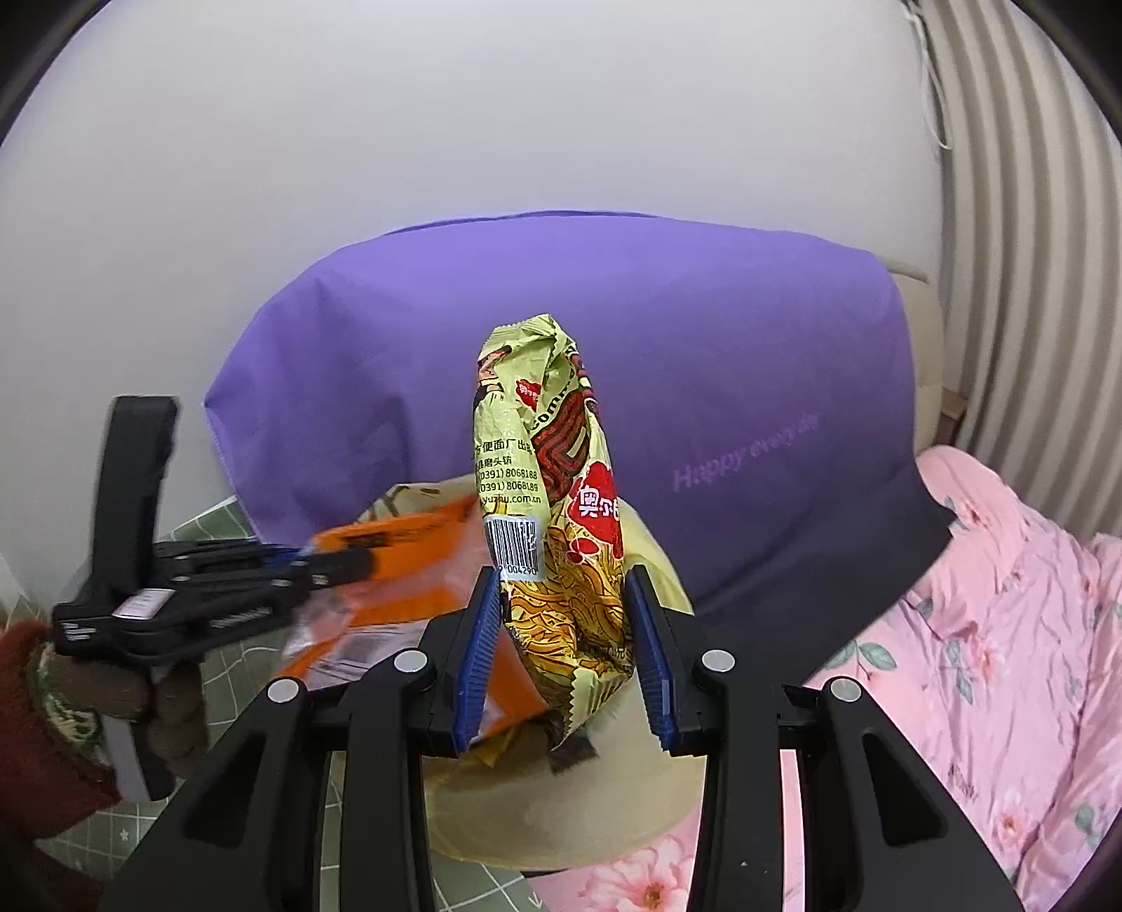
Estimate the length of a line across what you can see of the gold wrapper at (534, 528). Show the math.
True size ≈ 3.7 cm
Endpoints: (487, 538), (618, 513)
Size in the image = √((618 - 487)² + (538 - 513)²) = 133 px
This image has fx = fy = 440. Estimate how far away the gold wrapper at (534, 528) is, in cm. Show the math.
Distance from the camera = focal length · true size / size in the image = 440 · 3.7 / 133 = 12.2 cm
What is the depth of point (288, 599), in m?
0.162
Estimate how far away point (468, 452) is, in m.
0.332
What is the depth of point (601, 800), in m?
0.162
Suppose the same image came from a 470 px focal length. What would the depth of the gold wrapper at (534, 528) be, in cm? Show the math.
Distance from the camera = focal length · true size / size in the image = 470 · 3.7 / 133 = 13.1 cm
